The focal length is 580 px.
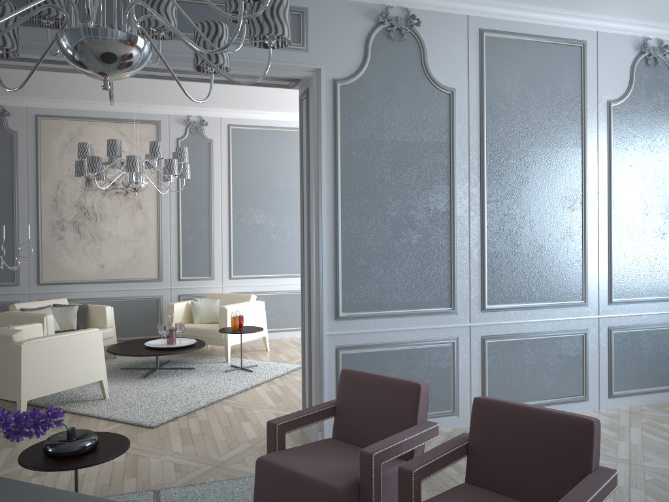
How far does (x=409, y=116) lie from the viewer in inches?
142

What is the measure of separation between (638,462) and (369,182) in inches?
84.9

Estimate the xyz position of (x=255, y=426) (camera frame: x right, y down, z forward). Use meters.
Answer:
(-0.52, 1.22, 3.80)

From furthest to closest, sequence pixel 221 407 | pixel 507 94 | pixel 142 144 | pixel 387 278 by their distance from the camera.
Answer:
pixel 142 144, pixel 221 407, pixel 507 94, pixel 387 278

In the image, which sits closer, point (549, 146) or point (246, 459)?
point (246, 459)

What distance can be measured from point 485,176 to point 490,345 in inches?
43.4

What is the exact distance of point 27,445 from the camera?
11.5 ft

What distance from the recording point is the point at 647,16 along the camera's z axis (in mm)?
4002

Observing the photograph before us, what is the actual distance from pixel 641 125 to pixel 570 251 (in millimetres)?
1105

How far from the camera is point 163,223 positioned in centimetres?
666

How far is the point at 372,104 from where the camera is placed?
3.54 metres

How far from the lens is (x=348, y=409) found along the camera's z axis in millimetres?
2616

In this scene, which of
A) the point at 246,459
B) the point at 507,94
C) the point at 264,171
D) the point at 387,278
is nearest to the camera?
the point at 246,459

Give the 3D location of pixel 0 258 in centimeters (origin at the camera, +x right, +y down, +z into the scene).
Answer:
(-328, 17, 570)

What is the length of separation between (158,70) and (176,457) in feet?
7.15

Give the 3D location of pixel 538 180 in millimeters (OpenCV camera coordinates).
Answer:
(1378, -406, 3909)

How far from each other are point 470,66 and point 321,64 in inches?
39.8

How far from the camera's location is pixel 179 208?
6.70 meters

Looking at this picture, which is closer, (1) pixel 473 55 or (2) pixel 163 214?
(1) pixel 473 55

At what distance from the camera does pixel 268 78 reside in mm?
3424

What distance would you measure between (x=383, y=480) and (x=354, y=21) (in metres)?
2.58

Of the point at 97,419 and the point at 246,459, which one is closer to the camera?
the point at 246,459

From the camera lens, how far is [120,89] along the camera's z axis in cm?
584
